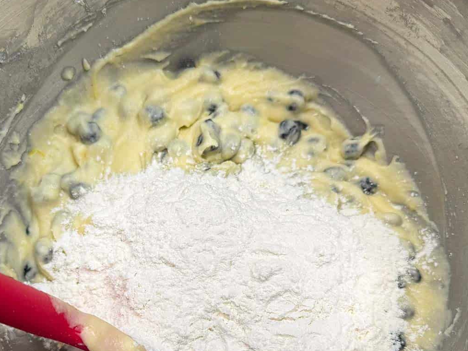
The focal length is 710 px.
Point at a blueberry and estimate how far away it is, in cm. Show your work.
Location: (209, 137)
Endpoints: (205, 155), (211, 119)
Apparent size = sqrt((211 - 205)^2 + (155 - 119)^2) = 36 px
Actual size ≈ 1.4 cm
Depth = focal length * actual size / apparent size = 710 * 1.4 / 36 = 27.6 cm
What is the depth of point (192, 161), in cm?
27.1
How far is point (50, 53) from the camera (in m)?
0.268
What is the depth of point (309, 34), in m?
0.277
